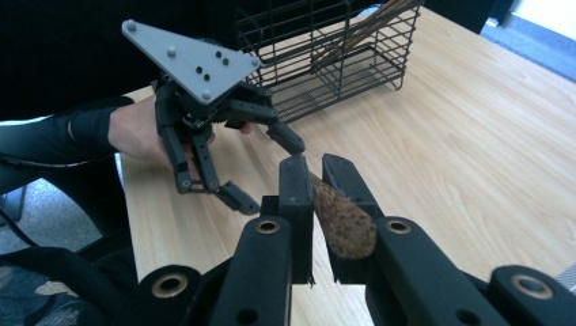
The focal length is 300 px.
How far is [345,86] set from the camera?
0.44 m

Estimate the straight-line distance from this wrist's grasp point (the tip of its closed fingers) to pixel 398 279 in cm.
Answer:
5.8

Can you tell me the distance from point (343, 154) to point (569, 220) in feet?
0.76

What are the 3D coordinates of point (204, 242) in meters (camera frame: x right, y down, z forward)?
(-0.086, 0.083, 0.306)

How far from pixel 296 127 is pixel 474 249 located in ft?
0.80

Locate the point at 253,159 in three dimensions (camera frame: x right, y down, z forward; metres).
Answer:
(-0.043, -0.004, 0.371)

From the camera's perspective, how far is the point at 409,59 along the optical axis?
475mm

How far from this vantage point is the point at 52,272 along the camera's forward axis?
1.052ft

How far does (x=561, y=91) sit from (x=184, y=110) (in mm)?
487

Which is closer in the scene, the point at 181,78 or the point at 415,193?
the point at 181,78

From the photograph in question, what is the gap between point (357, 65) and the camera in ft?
1.54

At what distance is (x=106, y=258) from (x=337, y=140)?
13.50 inches

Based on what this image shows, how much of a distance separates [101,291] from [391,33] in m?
0.57

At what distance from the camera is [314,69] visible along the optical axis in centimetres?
42.1

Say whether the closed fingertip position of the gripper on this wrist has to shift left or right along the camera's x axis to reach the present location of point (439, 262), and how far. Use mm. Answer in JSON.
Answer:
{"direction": "right", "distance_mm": 22}

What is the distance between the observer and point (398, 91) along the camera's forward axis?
1.402 ft

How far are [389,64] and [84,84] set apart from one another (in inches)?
46.44

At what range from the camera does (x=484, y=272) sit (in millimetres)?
262

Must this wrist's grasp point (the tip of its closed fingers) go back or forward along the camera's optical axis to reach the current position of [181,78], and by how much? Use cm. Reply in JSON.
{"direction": "forward", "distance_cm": 9.9}

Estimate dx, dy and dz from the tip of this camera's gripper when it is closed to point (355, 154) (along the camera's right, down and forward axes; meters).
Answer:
(0.074, -0.017, 0.250)

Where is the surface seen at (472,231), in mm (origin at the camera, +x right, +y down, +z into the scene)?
(181, 68, 287)

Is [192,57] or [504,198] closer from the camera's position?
[192,57]

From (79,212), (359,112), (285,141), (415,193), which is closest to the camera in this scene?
(285,141)

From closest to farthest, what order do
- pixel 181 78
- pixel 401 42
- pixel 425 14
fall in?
pixel 181 78 < pixel 401 42 < pixel 425 14

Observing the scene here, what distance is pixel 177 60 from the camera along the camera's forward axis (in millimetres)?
209

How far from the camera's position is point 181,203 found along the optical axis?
1.113ft

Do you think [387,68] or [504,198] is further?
[387,68]
